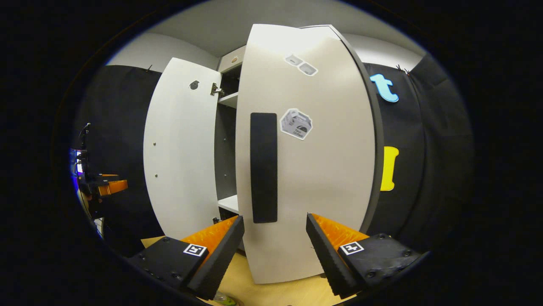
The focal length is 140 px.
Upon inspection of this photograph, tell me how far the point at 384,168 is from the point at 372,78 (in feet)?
2.492

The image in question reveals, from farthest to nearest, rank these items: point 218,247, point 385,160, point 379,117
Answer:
point 385,160, point 379,117, point 218,247

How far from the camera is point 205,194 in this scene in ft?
1.400

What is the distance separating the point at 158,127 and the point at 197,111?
0.156 metres

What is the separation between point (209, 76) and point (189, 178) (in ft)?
1.443

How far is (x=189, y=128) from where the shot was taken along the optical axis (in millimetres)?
374

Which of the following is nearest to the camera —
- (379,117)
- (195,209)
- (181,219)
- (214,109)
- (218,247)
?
(218,247)

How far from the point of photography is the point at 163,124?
28.9 centimetres

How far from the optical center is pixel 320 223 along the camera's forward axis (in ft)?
0.378

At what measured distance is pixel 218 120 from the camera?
0.475 m

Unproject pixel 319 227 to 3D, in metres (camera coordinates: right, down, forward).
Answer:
(0.044, 0.075, 0.106)

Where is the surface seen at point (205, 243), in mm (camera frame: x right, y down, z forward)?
(-53, 79, 77)

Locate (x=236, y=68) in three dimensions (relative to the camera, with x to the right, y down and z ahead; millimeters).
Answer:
(-150, -409, 432)

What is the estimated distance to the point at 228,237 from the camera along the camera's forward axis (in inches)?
3.66

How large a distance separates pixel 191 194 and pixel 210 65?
0.594 meters

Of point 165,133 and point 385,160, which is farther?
point 385,160

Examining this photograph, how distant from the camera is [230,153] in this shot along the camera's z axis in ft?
1.762

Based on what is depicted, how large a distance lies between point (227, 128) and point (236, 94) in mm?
159

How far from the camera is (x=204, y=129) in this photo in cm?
42.6

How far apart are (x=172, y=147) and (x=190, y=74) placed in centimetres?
30.4

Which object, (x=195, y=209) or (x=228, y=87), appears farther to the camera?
(x=228, y=87)

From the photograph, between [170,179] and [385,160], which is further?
[385,160]

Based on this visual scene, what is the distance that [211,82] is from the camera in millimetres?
422
